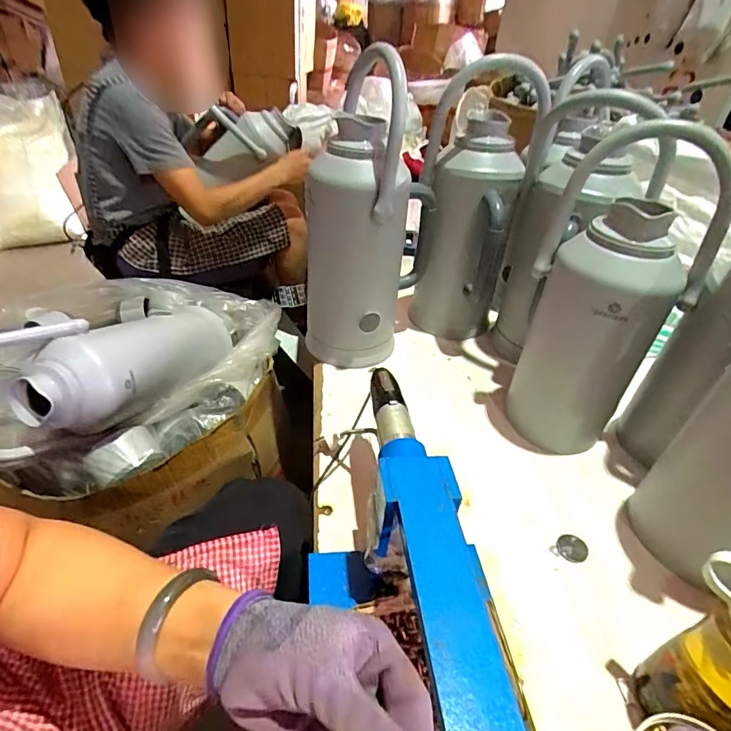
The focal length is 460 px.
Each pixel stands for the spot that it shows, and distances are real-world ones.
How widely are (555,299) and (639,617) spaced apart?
391 millimetres

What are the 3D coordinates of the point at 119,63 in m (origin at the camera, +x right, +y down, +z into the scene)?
(-1.085, -1.335, 2.021)

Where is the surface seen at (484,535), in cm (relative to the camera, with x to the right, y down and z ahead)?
(15.1, 21.6, 58.1)

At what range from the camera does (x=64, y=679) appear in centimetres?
41.0

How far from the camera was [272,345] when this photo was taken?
3.372 feet

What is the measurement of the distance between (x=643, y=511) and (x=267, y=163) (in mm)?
1079

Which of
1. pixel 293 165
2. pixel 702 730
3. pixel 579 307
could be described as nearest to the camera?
pixel 702 730

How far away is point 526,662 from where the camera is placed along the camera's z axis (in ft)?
1.531

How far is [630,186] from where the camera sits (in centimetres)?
67.1

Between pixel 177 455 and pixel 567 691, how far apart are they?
622 millimetres

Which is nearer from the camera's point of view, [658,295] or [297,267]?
[658,295]

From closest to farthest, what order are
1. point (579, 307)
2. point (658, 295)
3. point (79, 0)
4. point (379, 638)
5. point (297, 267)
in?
point (379, 638) → point (658, 295) → point (579, 307) → point (297, 267) → point (79, 0)

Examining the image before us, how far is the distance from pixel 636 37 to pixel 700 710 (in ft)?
7.619

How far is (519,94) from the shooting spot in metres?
1.230

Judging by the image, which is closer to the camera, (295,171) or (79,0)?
(295,171)

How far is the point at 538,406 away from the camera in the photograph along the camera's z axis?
698mm

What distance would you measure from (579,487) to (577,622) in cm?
19.4

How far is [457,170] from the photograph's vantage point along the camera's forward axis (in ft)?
2.404

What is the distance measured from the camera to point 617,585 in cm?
53.8

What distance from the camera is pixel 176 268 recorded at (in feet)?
4.116

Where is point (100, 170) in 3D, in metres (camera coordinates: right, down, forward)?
(-0.654, -0.481, 1.129)

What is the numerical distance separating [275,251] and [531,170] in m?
0.798

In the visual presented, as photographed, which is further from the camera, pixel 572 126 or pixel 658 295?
pixel 572 126
